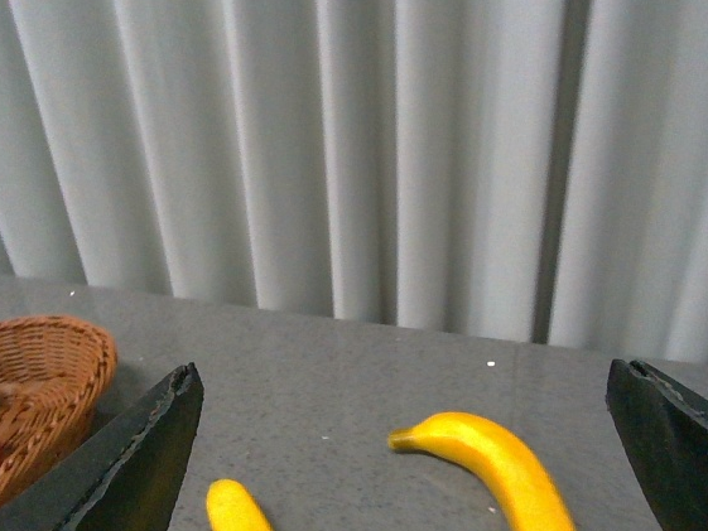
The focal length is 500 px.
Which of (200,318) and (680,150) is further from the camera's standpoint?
(200,318)

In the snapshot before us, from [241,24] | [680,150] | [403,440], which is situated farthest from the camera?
[241,24]

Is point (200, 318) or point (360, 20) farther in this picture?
point (200, 318)

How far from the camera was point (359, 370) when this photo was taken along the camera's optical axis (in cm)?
53.1

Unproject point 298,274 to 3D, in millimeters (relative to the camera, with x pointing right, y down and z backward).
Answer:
(-72, 11, -655)

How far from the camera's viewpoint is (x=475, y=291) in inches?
23.34

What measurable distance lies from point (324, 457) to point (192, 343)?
0.252 m

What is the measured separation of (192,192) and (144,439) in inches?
24.02

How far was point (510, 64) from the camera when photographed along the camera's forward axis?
465 millimetres

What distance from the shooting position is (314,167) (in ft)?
1.974

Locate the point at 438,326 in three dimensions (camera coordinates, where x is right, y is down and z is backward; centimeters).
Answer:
(10.3, 7.4, -61.5)

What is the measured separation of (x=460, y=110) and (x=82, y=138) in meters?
0.484

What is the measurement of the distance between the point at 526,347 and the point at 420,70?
1.042 feet

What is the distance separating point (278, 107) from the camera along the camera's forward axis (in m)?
0.563

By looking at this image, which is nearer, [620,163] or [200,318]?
[620,163]

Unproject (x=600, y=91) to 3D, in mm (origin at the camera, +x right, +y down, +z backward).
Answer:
(219, -155, -446)

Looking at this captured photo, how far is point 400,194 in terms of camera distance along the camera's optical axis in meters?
0.549

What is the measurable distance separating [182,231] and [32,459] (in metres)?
0.376

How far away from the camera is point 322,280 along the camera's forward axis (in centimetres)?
66.6

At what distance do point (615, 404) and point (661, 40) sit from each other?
0.455 m

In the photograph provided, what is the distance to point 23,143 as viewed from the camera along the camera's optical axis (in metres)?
0.690

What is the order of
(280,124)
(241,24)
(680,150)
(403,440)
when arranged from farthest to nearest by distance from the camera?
(280,124)
(241,24)
(680,150)
(403,440)

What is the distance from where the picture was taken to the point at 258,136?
0.572 m
